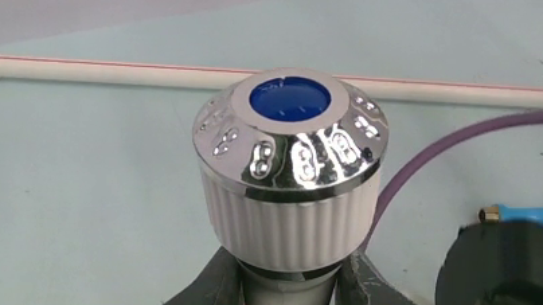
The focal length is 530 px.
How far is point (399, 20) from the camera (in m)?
0.744
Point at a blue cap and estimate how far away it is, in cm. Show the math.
Pixel: (292, 98)
Edges: (250, 99), (329, 99)
Span in pixels = 329 - 250 = 79 px
Real span: about 1.7 cm
Depth = focal length * real span / span in pixels = 530 * 1.7 / 79 = 11.4 cm
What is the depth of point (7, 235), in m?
0.488
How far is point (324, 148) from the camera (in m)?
0.100
